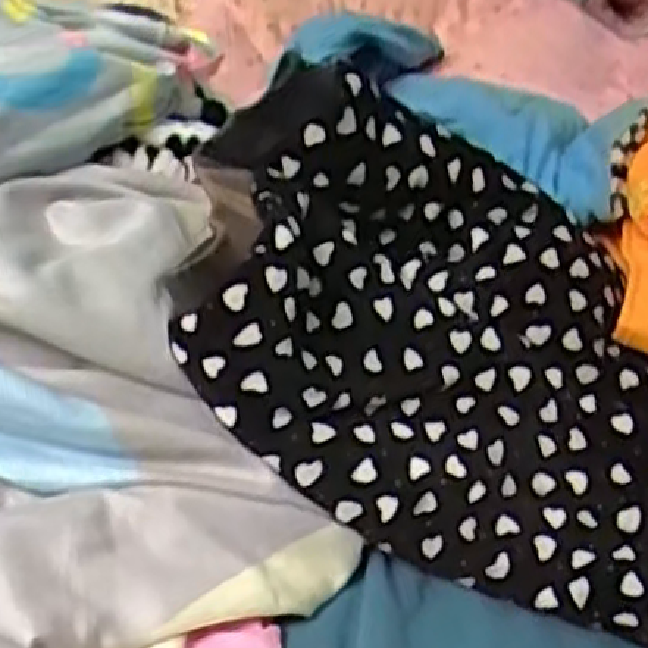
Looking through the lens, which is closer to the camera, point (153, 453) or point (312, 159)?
point (153, 453)

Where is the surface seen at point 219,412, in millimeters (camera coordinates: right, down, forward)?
(-50, 43, 518)

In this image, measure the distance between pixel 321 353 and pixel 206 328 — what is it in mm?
72

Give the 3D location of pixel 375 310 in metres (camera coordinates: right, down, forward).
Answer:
(0.028, -0.007, 0.581)

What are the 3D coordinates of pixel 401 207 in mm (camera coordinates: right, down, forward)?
(46, -68, 636)

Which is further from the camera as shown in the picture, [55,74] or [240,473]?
[55,74]

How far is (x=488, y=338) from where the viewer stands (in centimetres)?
59.5

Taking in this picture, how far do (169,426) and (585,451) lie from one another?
8.83 inches

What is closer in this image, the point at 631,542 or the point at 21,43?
the point at 631,542

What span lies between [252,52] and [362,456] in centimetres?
57.1

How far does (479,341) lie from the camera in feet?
1.95

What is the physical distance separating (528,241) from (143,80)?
0.807 ft

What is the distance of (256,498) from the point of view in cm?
51.3

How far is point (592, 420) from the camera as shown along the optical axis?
23.29 inches

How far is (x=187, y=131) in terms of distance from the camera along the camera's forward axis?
0.68 meters

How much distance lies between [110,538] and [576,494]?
0.24 m

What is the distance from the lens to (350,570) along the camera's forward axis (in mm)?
526

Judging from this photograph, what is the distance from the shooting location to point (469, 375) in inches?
23.07

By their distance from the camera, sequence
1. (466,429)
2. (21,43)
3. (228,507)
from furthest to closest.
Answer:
(21,43) → (466,429) → (228,507)

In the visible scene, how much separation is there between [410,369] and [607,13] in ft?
2.53

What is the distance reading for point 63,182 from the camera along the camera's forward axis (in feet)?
1.97

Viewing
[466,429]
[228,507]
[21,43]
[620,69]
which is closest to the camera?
[228,507]

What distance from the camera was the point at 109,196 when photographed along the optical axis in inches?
23.50
